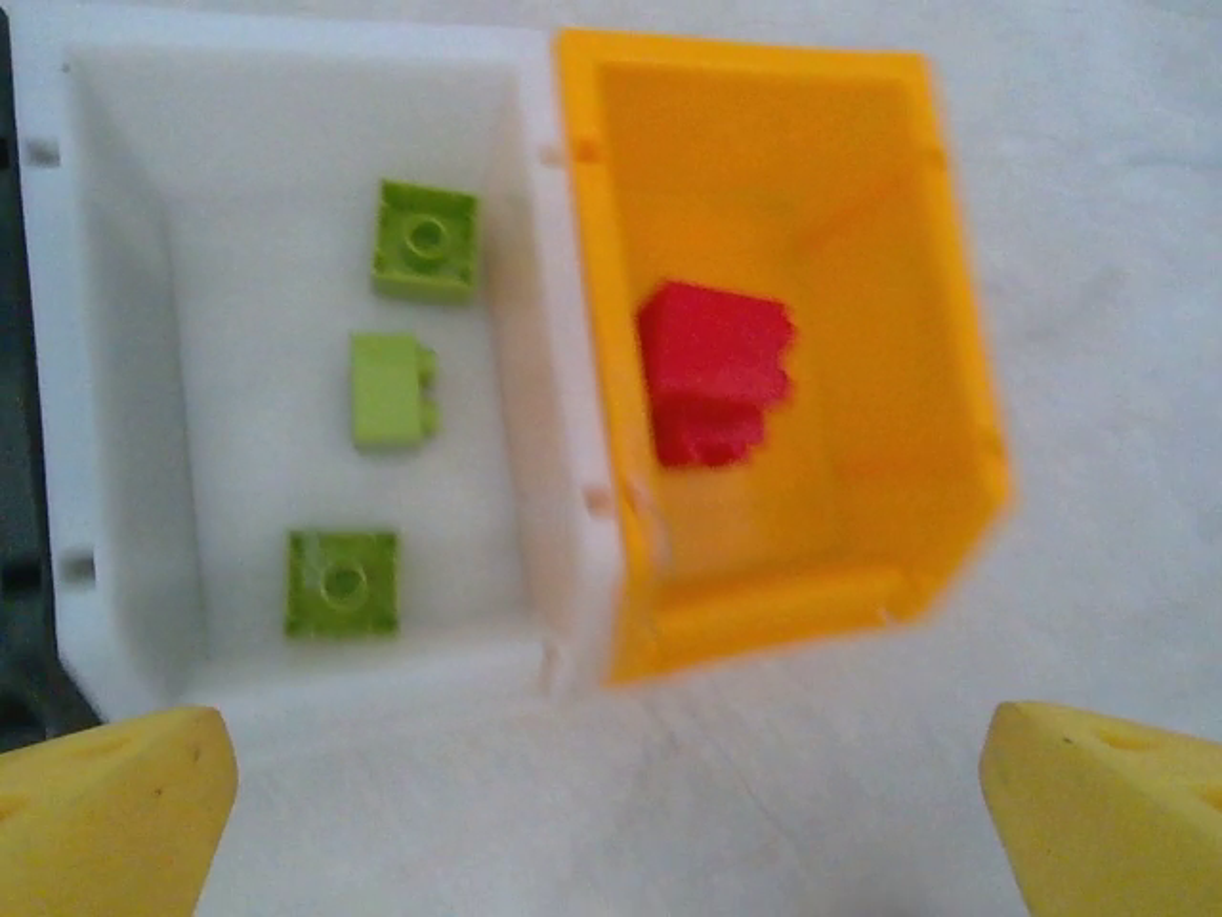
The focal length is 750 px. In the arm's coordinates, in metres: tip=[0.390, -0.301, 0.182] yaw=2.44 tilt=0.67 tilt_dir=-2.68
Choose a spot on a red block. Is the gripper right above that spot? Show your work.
Red block: pixel (716, 373)
Spot straight below the gripper: (472, 652)
Gap right in the picture ≈ 0.063 m
Gap up in the picture ≈ 0.076 m
Picture right, in the arm's axes = (cos(yaw), sin(yaw)) = (cos(2.44), sin(2.44)) = (-0.764, 0.645)
Picture up, in the arm's axes = (-sin(yaw), cos(yaw)) = (-0.645, -0.764)
Move = gap right × picture right + gap up × picture up = 0.063 × (-0.764, 0.645) + 0.076 × (-0.645, -0.764) = (-0.097, -0.017) m
Target = tip + move = (0.390, -0.301) + (-0.097, -0.017) = (0.293, -0.318) m
Distance to move = √((-0.097)² + (-0.017)²) = 0.098 m
Lined up (within 0.02 m)? 0.098 ≥ 0.02, so no
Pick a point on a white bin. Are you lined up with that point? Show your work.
White bin: pixel (566, 459)
Spot straight below the gripper: (472, 652)
Gap right in the picture ≈ 0.018 m
Gap up in the picture ≈ 0.049 m
Picture right, in the arm's axes = (cos(yaw), sin(yaw)) = (cos(2.44), sin(2.44)) = (-0.764, 0.645)
Picture up, in the arm's axes = (-sin(yaw), cos(yaw)) = (-0.645, -0.764)
Move = gap right × picture right + gap up × picture up = 0.018 × (-0.764, 0.645) + 0.049 × (-0.645, -0.764) = (-0.045, -0.026) m
Target = tip + move = (0.390, -0.301) + (-0.045, -0.026) = (0.345, -0.327) m
Distance to move = √((-0.045)² + (-0.026)²) = 0.052 m
Lined up (within 0.02 m)? 0.052 ≥ 0.02, so no
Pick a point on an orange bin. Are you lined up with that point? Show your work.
Orange bin: pixel (965, 363)
Spot straight below the gripper: (472, 652)
Gap right in the picture ≈ 0.137 m
Gap up in the picture ≈ 0.081 m
Picture right, in the arm's axes = (cos(yaw), sin(yaw)) = (cos(2.44), sin(2.44)) = (-0.764, 0.645)
Picture up, in the arm's axes = (-sin(yaw), cos(yaw)) = (-0.645, -0.764)
Move = gap right × picture right + gap up × picture up = 0.137 × (-0.764, 0.645) + 0.081 × (-0.645, -0.764) = (-0.157, 0.026) m
Target = tip + move = (0.390, -0.301) + (-0.157, 0.026) = (0.233, -0.275) m
Distance to move = √((-0.157)² + 0.026²) = 0.159 m
Lined up (within 0.02 m)? 0.159 ≥ 0.02, so no
